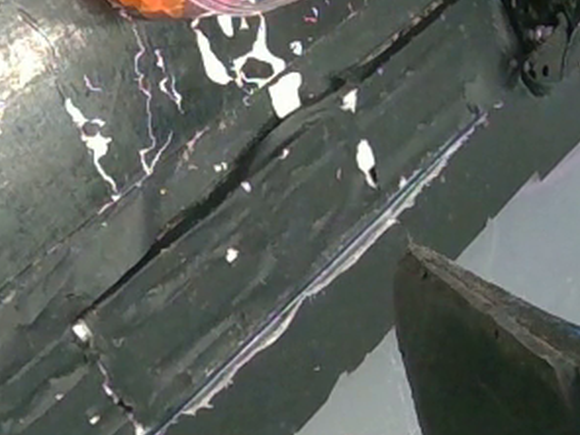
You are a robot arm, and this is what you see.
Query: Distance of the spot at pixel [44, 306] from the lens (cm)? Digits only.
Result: 31.5
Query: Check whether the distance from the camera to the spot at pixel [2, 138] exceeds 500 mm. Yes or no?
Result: no
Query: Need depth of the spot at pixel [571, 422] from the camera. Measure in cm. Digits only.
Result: 9.4
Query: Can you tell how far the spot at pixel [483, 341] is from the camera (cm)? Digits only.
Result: 11.6
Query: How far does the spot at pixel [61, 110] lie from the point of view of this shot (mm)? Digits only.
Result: 303
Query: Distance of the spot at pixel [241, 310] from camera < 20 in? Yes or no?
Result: yes
